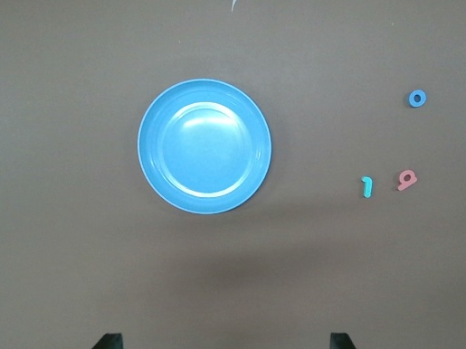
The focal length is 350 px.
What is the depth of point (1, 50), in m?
0.512
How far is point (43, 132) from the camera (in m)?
0.536
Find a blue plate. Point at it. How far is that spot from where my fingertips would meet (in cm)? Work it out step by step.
Where the fingertips would meet: pixel (227, 340), depth ~ 16.4 cm
Blue plate: pixel (204, 134), depth ~ 53.1 cm
Forward = object depth - fingertip depth = 53.1 - 16.4 = 36.7 cm
Right of the fingertips ~ -5.9 cm
Down from the fingertips ~ -17.4 cm
Total distance = sqrt(forward**2 + right**2 + down**2) = sqrt(36.7**2 + (-5.9)**2 + (-17.4)**2) = 41.0 cm
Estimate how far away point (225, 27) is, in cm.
50.6
